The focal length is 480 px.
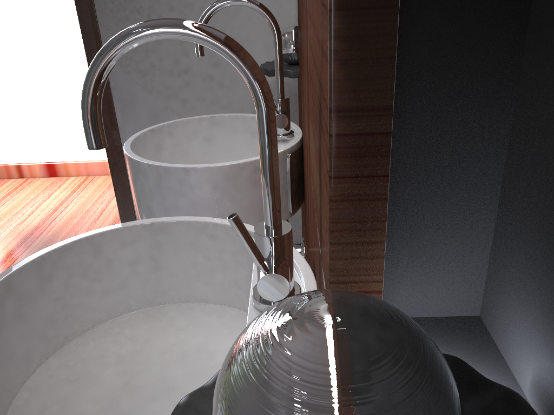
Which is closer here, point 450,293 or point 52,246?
point 450,293

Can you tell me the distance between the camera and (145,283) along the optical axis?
30.4 inches

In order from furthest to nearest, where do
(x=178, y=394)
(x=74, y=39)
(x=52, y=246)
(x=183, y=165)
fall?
(x=74, y=39) > (x=183, y=165) > (x=52, y=246) > (x=178, y=394)

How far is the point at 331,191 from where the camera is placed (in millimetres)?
324

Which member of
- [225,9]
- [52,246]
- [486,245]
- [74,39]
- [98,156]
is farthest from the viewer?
[98,156]

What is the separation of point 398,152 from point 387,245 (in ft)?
0.23

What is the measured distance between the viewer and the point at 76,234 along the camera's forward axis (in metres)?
2.58

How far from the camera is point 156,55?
1.51 metres

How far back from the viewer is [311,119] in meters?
0.57

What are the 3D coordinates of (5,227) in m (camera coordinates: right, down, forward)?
(-1.53, 0.11, 2.70)

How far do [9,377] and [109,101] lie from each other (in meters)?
1.13

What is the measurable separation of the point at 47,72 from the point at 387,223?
329cm

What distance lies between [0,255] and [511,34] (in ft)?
8.67

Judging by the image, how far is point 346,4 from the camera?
27 centimetres

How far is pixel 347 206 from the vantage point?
0.33 m

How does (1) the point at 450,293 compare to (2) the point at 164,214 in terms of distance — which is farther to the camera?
(2) the point at 164,214

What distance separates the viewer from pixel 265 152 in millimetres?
471

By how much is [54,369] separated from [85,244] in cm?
18

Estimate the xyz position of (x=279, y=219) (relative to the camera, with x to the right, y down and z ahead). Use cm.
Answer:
(0, 1, 51)

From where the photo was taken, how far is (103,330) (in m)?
0.75

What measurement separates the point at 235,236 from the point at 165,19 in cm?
36

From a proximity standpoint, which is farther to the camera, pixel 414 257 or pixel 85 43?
pixel 85 43

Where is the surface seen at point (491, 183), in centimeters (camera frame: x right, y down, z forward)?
(14, -2, 32)
